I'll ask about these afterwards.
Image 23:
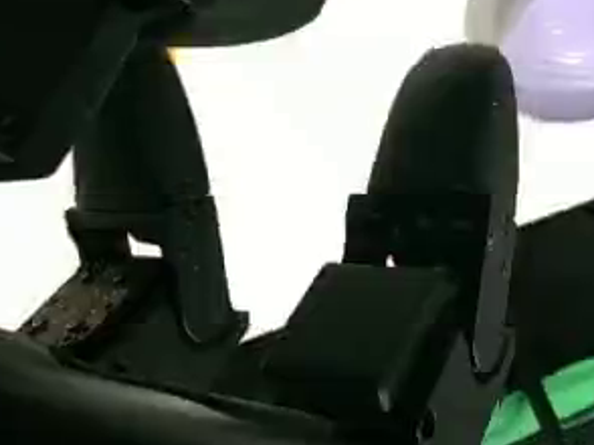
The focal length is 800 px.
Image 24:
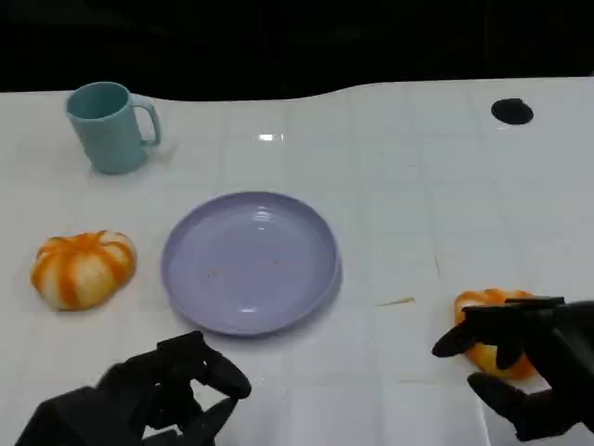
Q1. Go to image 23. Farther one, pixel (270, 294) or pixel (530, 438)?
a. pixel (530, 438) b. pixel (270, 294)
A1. a.

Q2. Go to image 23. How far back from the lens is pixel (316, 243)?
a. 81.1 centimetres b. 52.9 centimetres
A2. b.

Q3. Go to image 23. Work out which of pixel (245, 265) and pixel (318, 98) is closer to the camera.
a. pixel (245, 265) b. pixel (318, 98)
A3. b.

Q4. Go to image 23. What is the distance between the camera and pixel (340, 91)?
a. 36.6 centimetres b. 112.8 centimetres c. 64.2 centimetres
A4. a.

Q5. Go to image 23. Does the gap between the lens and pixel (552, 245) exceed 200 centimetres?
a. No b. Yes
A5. a.

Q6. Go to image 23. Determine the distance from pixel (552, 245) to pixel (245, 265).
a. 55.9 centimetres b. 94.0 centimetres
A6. a.

